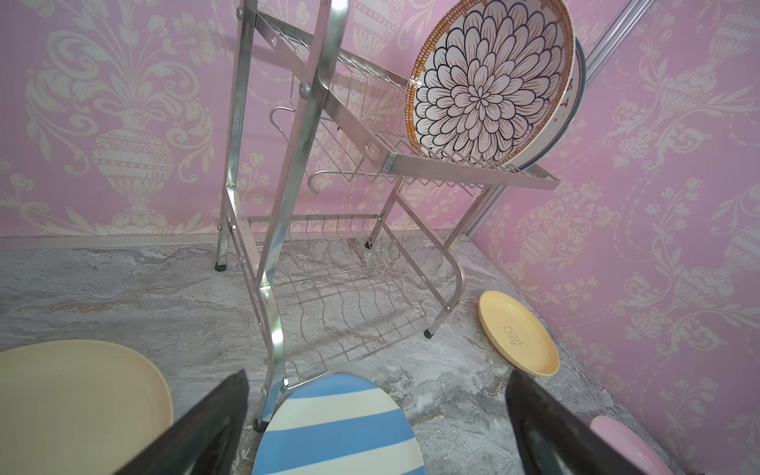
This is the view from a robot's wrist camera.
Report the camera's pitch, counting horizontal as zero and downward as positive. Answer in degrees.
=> 33
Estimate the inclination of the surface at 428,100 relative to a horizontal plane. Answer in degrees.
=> 73
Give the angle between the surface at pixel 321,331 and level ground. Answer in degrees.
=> 0
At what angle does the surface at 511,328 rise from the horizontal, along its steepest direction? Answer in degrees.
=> 3
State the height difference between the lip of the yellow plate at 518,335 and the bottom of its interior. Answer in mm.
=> 20
